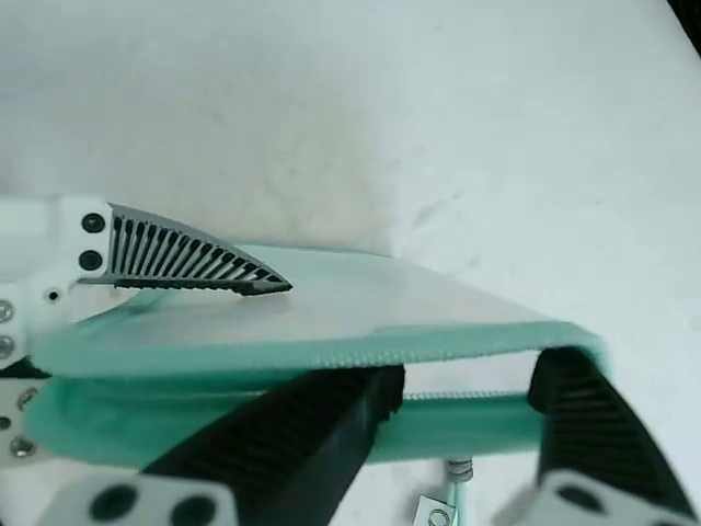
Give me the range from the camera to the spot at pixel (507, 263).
29.6 centimetres

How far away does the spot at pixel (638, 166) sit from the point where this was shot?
30.6 centimetres

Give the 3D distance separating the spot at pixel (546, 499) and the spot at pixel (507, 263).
23.3 centimetres

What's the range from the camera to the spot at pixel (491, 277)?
29.5 centimetres

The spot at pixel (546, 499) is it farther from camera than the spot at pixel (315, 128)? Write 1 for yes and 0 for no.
0

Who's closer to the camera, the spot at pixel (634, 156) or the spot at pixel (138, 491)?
the spot at pixel (138, 491)

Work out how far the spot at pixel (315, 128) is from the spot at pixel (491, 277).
13.4 centimetres

